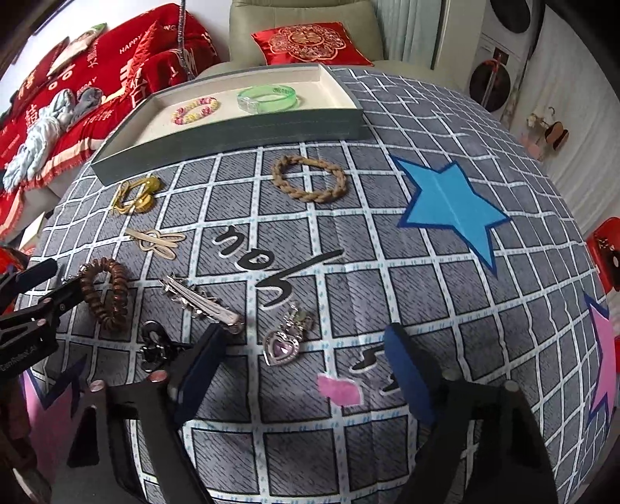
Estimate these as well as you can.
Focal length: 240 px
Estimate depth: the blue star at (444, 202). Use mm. 168 millimeters.
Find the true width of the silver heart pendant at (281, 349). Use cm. 1.8 centimeters.
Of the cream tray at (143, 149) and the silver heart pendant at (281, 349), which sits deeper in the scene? The cream tray.
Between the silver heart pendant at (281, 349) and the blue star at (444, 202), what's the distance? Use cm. 16.8 centimeters.
